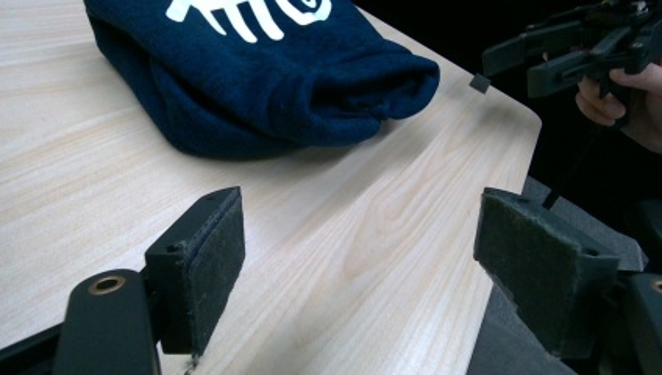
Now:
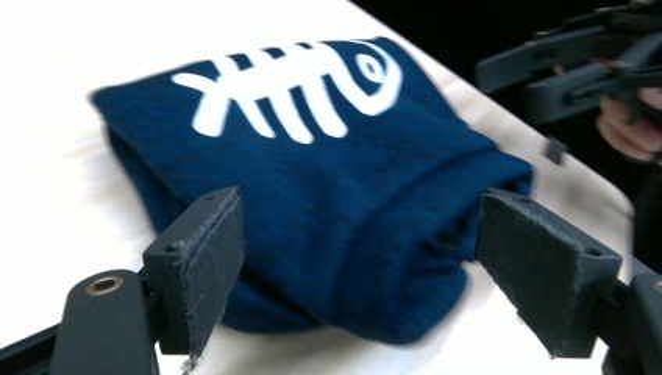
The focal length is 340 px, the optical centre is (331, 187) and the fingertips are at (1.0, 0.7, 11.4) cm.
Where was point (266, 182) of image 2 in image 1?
[220, 51]
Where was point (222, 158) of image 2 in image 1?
[187, 33]
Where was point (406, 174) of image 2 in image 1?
[330, 58]
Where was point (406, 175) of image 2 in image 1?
[330, 59]
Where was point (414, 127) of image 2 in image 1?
[339, 31]
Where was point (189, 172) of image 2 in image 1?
[162, 37]
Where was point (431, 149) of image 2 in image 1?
[351, 45]
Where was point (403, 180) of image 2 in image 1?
[327, 61]
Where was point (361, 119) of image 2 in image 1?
[296, 27]
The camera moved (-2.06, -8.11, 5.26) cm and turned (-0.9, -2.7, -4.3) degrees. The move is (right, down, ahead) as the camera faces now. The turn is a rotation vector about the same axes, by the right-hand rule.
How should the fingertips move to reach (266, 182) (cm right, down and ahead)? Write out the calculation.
Same point in image 1: (220, 51)
Lens distortion: small
Without the rotation = (220, 51) rotated by (0.9, 2.7, 4.3) degrees = (247, 39)
Shift in y = 39 - 182 = -143 px
Pixels from centre = 39 - 187 = -148 px
Depth = (focal length × move down - pixels from centre × move ahead) / shift = (340 × (-8.11) - (-148) × 5.26) / (-143) = (-2757.4 - (-778.48)) / (-143) = -1978.92 / (-143) = 13.8 cm
Right of the camera = (x - centre x) × depth / focal length = (266 - 331) × 13.8 / 340 = -2.6 cm
Down from the camera = (y - centre y) × depth / focal length = (182 - 187) × 13.8 / 340 = -0.2 cm
Offset = (right, down, depth) - fingertips = (-2.6, -0.2, 13.8) - (1.0, 0.7, 11.4) = (-3.6, -0.9, 2.4) cm
Between the fingers? no
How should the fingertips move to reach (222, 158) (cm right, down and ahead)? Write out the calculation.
Same point in image 1: (187, 33)
Lens distortion: small
Without the rotation = (187, 33) rotated by (0.9, 2.7, 4.3) degrees = (216, 20)
Shift in y = 20 - 158 = -138 px
Pixels from centre = 20 - 187 = -167 px
Depth = (focal length × move down - pixels from centre × move ahead) / shift = (340 × (-8.11) - (-167) × 5.26) / (-138) = (-2757.4 - (-878.42)) / (-138) = -1878.98 / (-138) = 13.6 cm
Right of the camera = (x - centre x) × depth / focal length = (222 - 331) × 13.6 / 340 = -4.4 cm
Down from the camera = (y - centre y) × depth / focal length = (158 - 187) × 13.6 / 340 = -1.2 cm
Offset = (right, down, depth) - fingertips = (-4.4, -1.2, 13.6) - (1.0, 0.7, 11.4) = (-5.4, -1.9, 2.2) cm
Between the fingers? no
